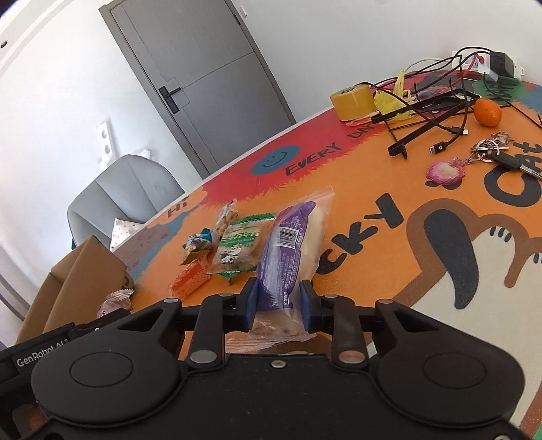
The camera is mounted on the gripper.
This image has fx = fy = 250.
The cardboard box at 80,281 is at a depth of 8.7 in.
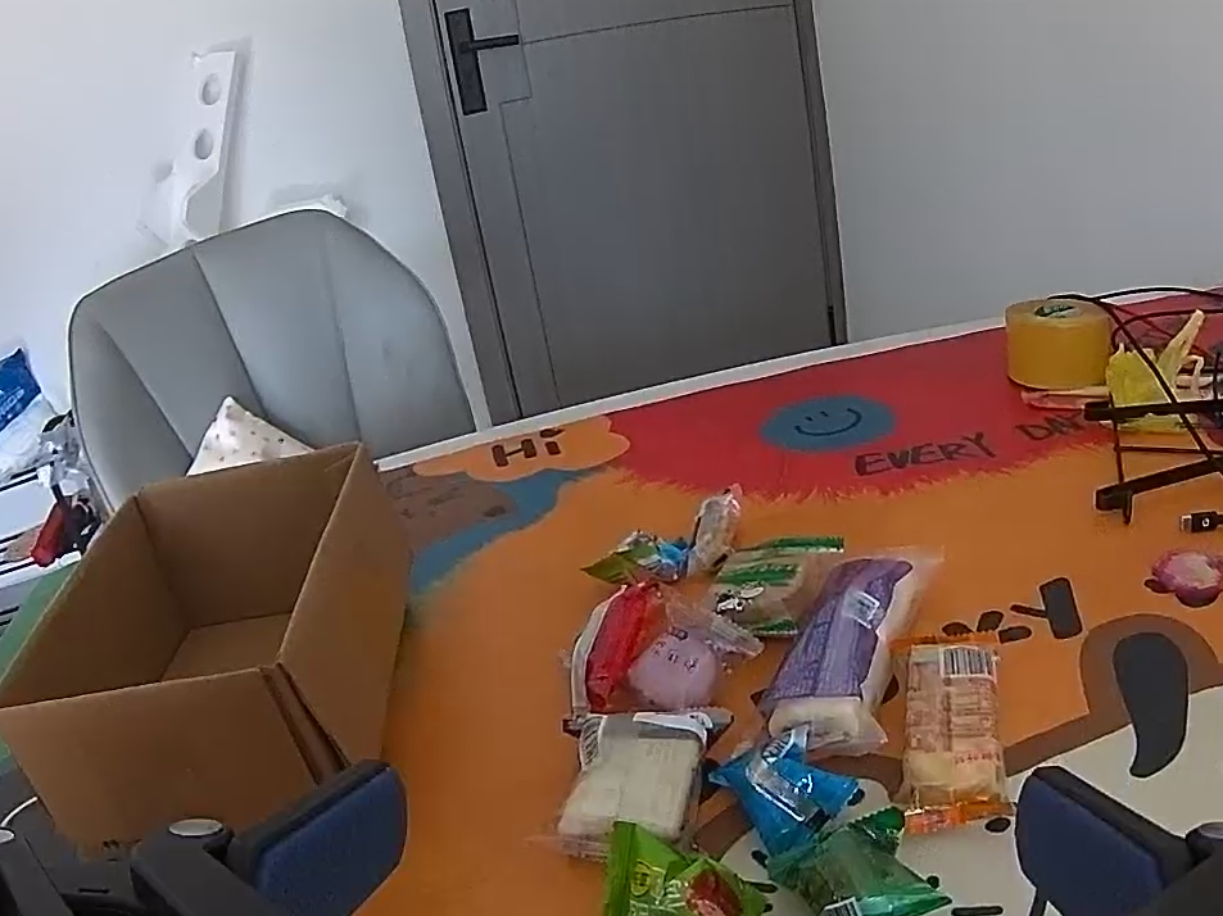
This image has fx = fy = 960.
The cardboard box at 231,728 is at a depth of 12.9 in.
